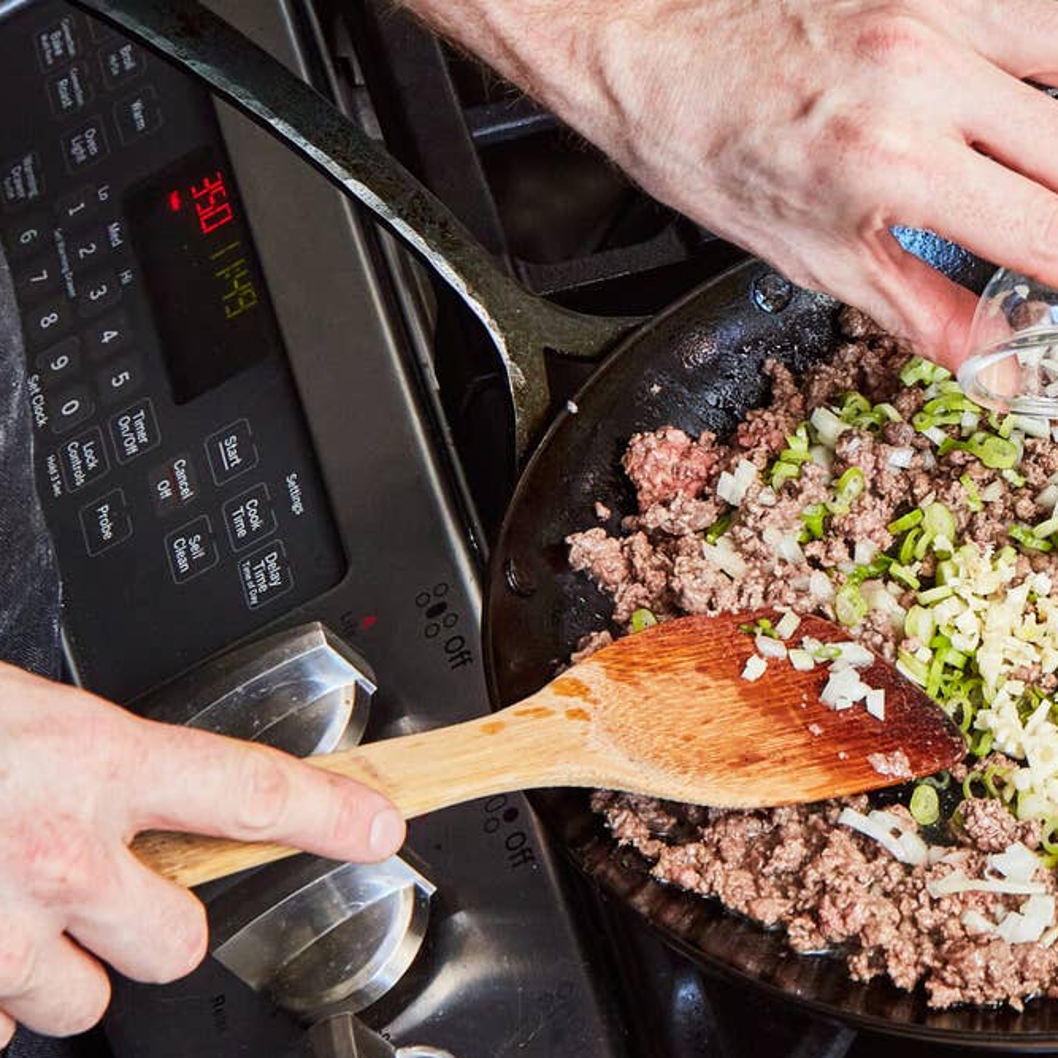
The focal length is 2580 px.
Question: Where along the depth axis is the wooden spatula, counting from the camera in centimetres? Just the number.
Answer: 65.0

